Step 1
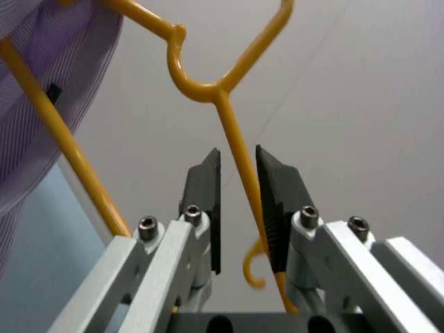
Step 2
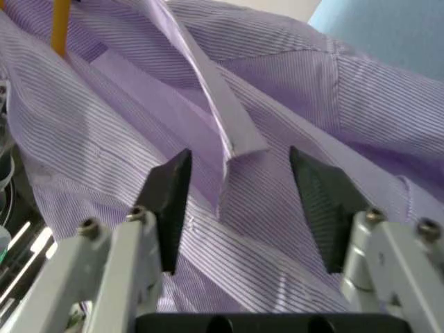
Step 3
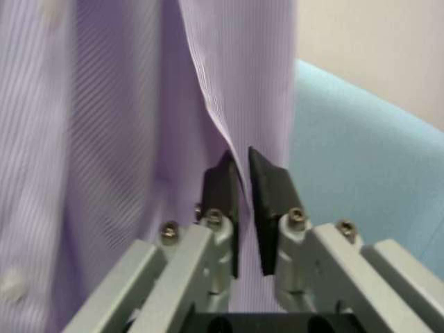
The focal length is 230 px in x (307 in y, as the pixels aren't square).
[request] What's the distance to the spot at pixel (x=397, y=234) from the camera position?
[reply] 455 millimeters
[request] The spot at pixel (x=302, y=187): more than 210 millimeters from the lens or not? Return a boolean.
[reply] true
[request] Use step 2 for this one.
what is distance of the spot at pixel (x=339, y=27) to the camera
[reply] 472 millimeters
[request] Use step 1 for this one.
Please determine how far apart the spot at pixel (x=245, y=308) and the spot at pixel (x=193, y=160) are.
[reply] 332 millimeters
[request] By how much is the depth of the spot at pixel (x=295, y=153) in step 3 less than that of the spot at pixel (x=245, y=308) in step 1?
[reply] 73 millimeters
